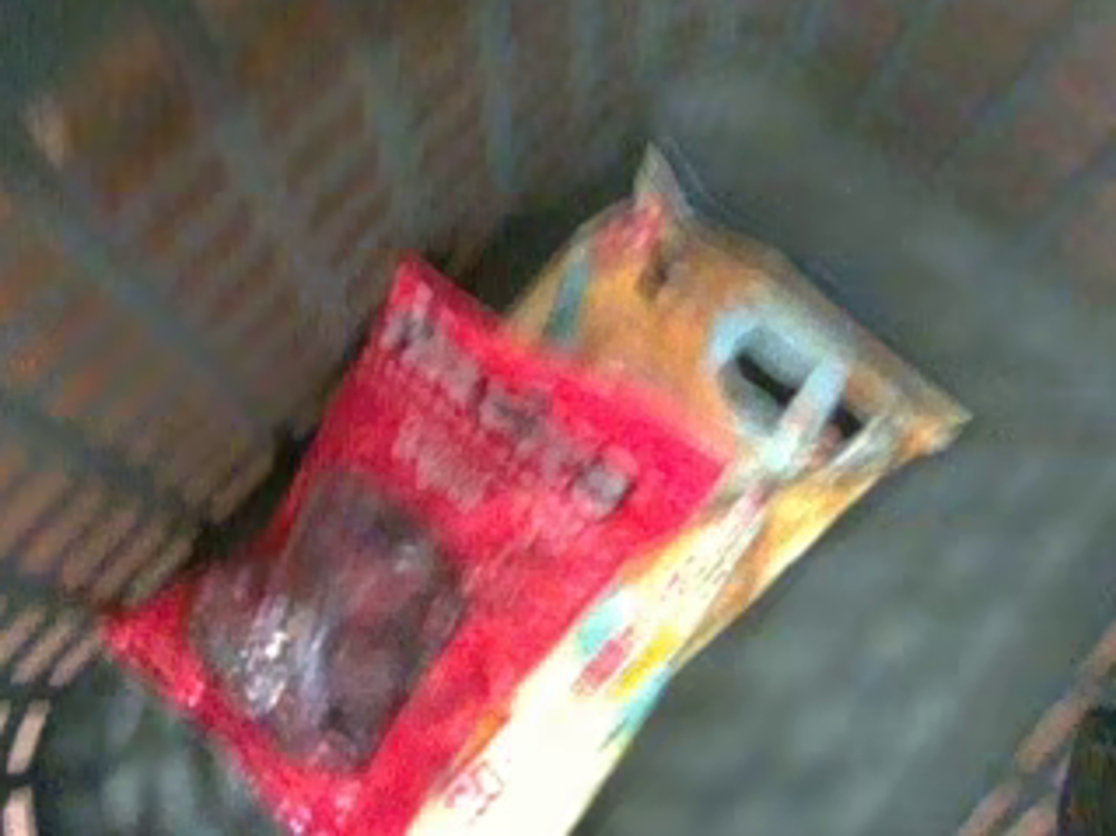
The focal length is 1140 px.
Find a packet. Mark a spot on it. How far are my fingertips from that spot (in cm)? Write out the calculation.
Where the fingertips would meet: pixel (504, 779), depth ≈ 9.5 cm
Packet: pixel (498, 473), depth ≈ 32.2 cm
Ahead = object depth − fingertip depth = 32.2 − 9.5 = 22.7 cm
Right of the fingertips ≈ -0.4 cm
Down from the fingertips ≈ -0.6 cm
Straight-line distance = √(ahead² + right² + down²) = √(22.7² + (-0.4)² + (-0.6)²) = 22.7 cm
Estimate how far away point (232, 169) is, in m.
0.23
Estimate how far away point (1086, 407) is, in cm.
38.0
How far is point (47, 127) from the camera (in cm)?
17.9
